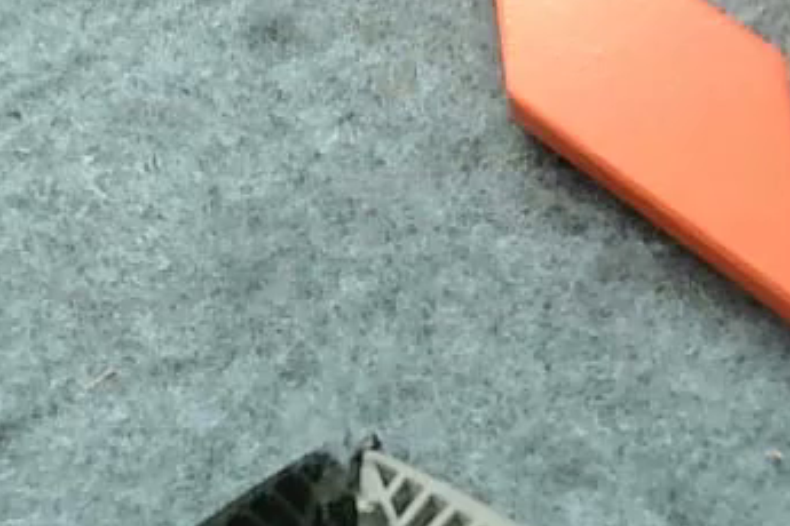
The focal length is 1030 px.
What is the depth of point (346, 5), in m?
0.15
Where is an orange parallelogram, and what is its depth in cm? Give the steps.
Pixel: (656, 88)
Endpoints: (589, 178), (713, 8)
Apparent span = √((713 − 589)² + (178 − 8)²) = 210 px
Real span ≈ 2.6 cm
Depth = focal length × real span ÷ apparent span = 1030 × 2.6 ÷ 210 = 12.8 cm
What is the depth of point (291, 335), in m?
0.14
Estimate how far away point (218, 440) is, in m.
0.14
